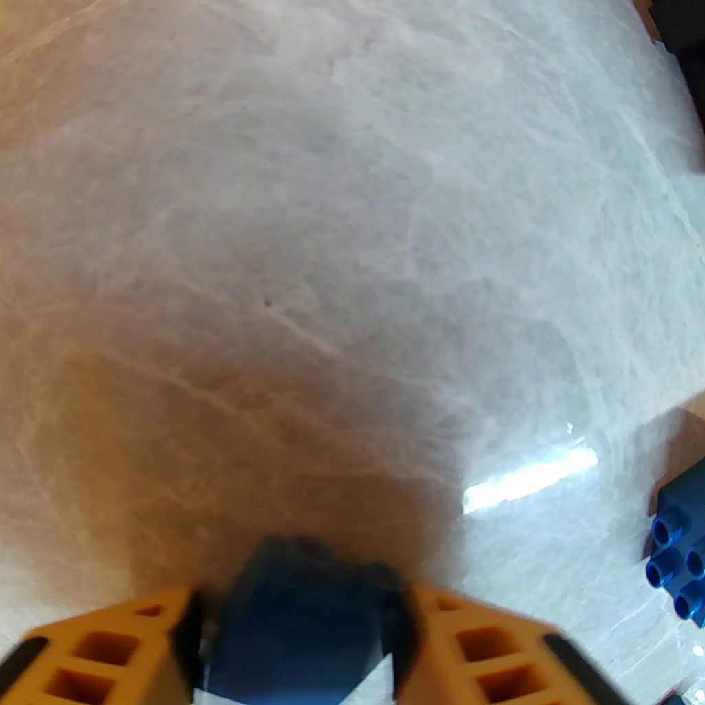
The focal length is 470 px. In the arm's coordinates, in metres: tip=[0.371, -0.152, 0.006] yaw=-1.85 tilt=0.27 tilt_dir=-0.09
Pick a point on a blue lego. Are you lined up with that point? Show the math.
Blue lego: pixel (292, 586)
Spot straight below the gripper: (260, 583)
Error right in the image ≈ 0.006 m
Error up in the image ≈ 0.012 m
Image right, in the arm's axes = (cos(yaw), sin(yaw)) = (cos(-1.85), sin(-1.85)) = (-0.276, -0.961)
Image up, in the arm's axes = (-sin(yaw), cos(yaw)) = (0.961, -0.276)
Move = error right * image right + error up * image up = 0.006 * (-0.276, -0.961) + 0.012 * (0.961, -0.276) = (0.010, -0.009) m
Target = tip + move = (0.371, -0.152) + (0.010, -0.009) = (0.381, -0.161) m
Length of the move = sqrt(0.010^2 + (-0.009)^2) = 0.013 m
Lined up (within 0.02 m)? 0.013 < 0.02, so yes
